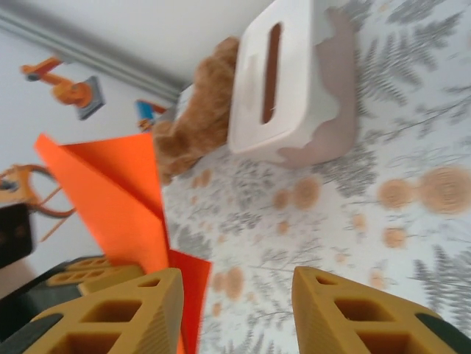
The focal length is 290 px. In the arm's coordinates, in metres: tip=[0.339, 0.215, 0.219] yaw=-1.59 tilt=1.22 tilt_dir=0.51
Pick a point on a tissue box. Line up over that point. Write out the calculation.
Tissue box: at (280, 81)
Going straight down, the gripper lands: right of the image
Offset right in the image ~ -0.074 m
Offset up in the image ~ 0.220 m
Image right, in the arm's axes = (cos(yaw), sin(yaw)) = (cos(-1.59), sin(-1.59)) = (-0.019, -1.000)
Image up, in the arm's axes = (-sin(yaw), cos(yaw)) = (1.000, -0.019)
Move = offset right * image right + offset up * image up = -0.074 * (-0.019, -1.000) + 0.220 * (1.000, -0.019) = (0.221, 0.070) m
Target = tip + move = (0.339, 0.215) + (0.221, 0.070) = (0.560, 0.285) m
Length of the move = sqrt(0.221**2 + 0.070**2) = 0.232 m
Lined up already (within 0.02 m)? 0.232 >= 0.02, so no
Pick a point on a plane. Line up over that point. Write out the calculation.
Plane: at (110, 192)
Going straight down, the gripper lands: right of the image
Offset right in the image ~ -0.121 m
Offset up in the image ~ 0.073 m
Image right, in the arm's axes = (cos(yaw), sin(yaw)) = (cos(-1.59), sin(-1.59)) = (-0.019, -1.000)
Image up, in the arm's axes = (-sin(yaw), cos(yaw)) = (1.000, -0.019)
Move = offset right * image right + offset up * image up = -0.121 * (-0.019, -1.000) + 0.073 * (1.000, -0.019) = (0.075, 0.120) m
Target = tip + move = (0.339, 0.215) + (0.075, 0.120) = (0.414, 0.335) m
Length of the move = sqrt(0.075**2 + 0.120**2) = 0.142 m
Lined up already (within 0.02 m)? 0.142 >= 0.02, so no
